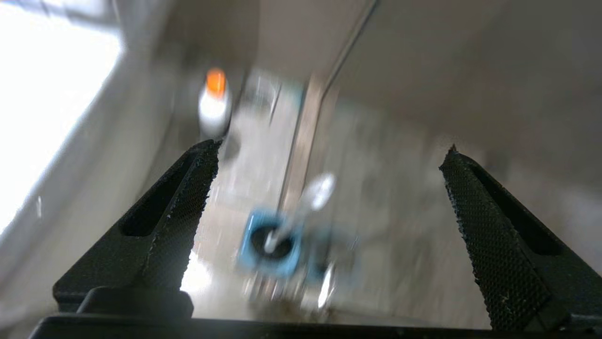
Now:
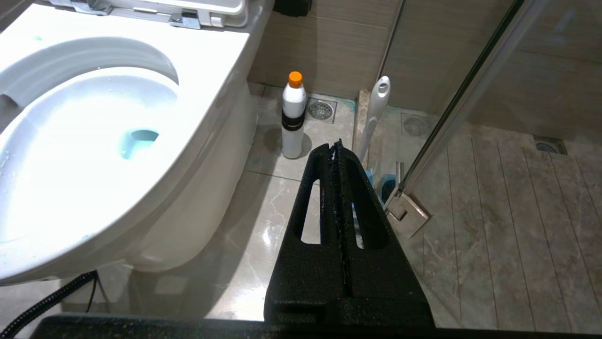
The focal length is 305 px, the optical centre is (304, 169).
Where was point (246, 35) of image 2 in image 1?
[120, 37]
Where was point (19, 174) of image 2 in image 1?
out of view
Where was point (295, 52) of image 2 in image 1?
[230, 16]
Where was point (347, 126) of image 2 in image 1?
[288, 122]
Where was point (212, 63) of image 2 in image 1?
[45, 95]
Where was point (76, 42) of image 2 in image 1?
out of view
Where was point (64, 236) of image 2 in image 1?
out of view
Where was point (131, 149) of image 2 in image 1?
out of view
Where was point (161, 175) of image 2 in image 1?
out of view
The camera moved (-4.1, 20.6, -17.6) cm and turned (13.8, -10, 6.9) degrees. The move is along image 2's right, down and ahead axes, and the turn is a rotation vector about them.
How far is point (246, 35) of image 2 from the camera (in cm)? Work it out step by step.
In image 1: (120, 37)
Lens distortion: small
Corrected for the turn = (120, 37) rotated by (-13.8, 10, -6.9) degrees = (186, 141)
Parallax in y = 141 - 35 = 106 px
Pixels from centre = 141 - 169 = -28 px
Depth = (focal length * move down - pixels from centre * move ahead) / parallax = (305 * 20.6 - (-28) * (-17.6)) / 106 = (6283 - 492.8) / 106 = 5790.2 / 106 = 54.6 cm
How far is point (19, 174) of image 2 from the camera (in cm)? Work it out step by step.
In image 1: out of view, so can't triangulate
Depth by eye ≈ 47.4 cm
